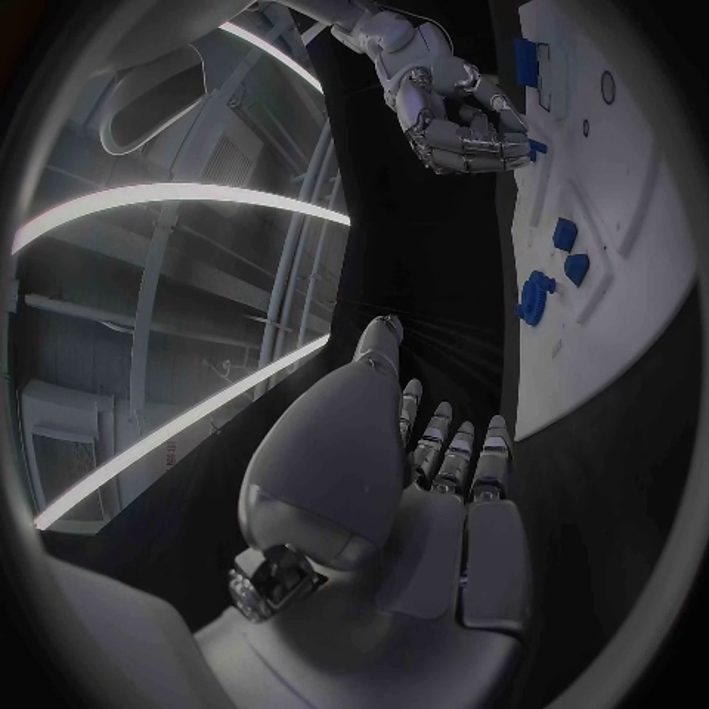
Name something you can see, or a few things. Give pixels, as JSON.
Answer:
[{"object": "small blue peg", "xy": [535, 146]}]

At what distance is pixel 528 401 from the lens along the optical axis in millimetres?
183

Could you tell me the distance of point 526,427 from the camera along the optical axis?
0.564ft

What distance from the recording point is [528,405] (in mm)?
180

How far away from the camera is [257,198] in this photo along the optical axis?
51.18 inches
